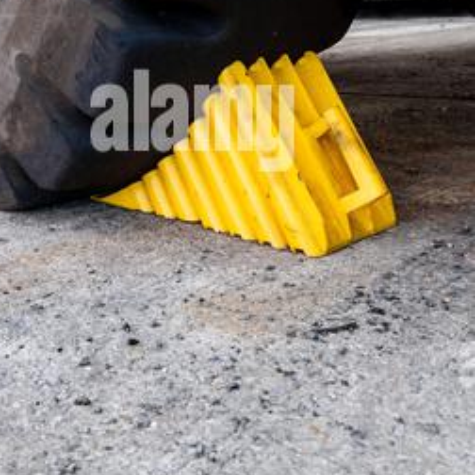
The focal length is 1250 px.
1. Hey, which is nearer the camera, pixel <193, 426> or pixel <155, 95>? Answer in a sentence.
Of pixel <193, 426> and pixel <155, 95>, the one in front from the camera's view is pixel <193, 426>.
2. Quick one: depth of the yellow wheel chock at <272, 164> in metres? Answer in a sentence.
Seen from the camera, the yellow wheel chock at <272, 164> lies at a depth of 1.76 meters.
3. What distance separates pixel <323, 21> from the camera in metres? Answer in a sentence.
The distance between the lens and pixel <323, 21> is 1.81 meters.
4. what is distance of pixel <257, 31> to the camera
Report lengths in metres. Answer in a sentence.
The estimated depth of pixel <257, 31> from the camera is 1.75 meters.
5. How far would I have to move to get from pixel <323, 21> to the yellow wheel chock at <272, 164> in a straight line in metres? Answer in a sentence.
Taking depth into account, pixel <323, 21> and the yellow wheel chock at <272, 164> are 0.22 meters apart.
